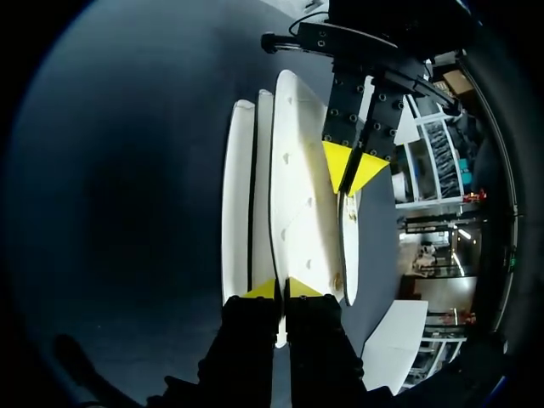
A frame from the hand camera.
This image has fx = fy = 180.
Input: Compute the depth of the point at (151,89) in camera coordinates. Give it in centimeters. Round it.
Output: 10
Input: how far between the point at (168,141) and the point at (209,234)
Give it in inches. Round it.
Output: 3
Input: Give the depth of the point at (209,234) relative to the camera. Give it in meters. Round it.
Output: 0.13
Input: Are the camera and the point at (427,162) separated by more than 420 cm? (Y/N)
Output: N
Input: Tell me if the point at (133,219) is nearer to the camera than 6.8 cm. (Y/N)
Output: N
